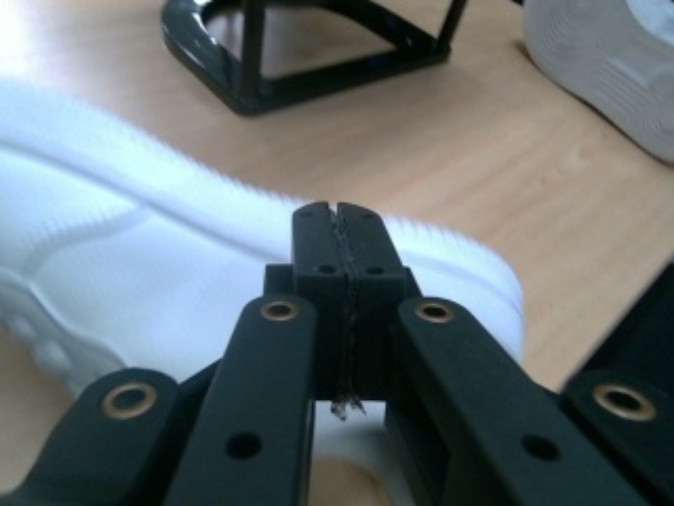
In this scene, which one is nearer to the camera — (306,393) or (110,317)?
(306,393)

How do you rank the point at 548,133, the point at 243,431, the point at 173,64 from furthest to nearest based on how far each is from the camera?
1. the point at 548,133
2. the point at 173,64
3. the point at 243,431

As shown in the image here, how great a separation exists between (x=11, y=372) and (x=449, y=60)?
48.0 cm

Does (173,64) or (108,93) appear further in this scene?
(173,64)

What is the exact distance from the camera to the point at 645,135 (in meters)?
0.45

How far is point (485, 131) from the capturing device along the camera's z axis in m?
0.42

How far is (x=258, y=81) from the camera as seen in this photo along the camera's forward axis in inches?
13.46

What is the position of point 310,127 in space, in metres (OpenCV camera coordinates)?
(-0.022, -0.099, 0.362)

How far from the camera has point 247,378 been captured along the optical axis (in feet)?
0.20

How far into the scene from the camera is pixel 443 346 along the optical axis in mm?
71

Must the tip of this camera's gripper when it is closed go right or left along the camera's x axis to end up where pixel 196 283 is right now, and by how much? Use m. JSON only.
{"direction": "left", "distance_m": 0.040}

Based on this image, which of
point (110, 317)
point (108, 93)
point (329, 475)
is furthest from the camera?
point (108, 93)

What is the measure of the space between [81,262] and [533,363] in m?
0.23

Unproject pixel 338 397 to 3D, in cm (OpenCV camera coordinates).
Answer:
(0.0, 2.8, 9.0)

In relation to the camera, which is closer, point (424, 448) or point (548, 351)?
point (424, 448)

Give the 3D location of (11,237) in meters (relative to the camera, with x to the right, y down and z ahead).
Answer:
(-0.096, -0.005, 0.127)

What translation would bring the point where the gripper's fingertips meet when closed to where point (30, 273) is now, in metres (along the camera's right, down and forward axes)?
(-0.086, 0.010, 0.019)

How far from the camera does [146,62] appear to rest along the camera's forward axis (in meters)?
0.38

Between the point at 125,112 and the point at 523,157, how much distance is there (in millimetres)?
323

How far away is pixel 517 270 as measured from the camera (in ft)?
1.00

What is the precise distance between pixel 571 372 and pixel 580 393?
0.736 feet

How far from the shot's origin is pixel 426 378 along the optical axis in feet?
0.22

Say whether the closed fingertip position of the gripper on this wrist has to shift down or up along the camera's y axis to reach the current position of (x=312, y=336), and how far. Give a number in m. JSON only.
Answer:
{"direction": "down", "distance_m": 0.018}

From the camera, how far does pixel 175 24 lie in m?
0.41

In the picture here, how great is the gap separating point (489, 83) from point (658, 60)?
140 millimetres

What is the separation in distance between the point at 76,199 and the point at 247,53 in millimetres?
226

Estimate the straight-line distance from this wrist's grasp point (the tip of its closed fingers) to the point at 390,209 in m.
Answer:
0.21
